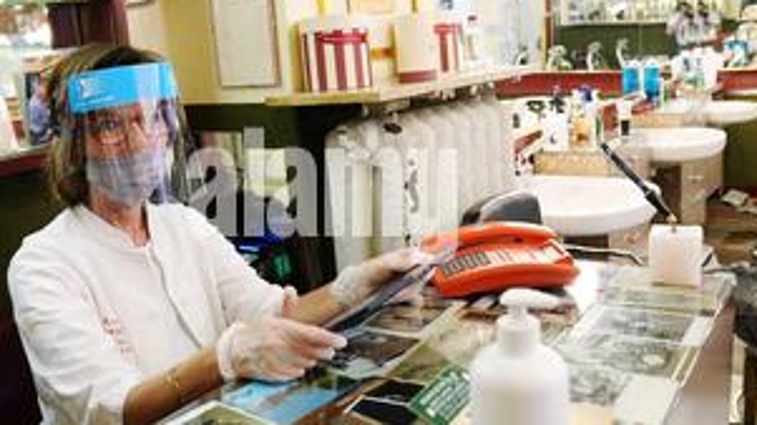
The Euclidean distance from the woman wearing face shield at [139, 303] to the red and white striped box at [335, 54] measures 0.83 m.
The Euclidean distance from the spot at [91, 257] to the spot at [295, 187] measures 0.81 m.
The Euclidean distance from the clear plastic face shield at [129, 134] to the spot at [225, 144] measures 0.83 m.
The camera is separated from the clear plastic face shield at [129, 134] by 1.87 m.
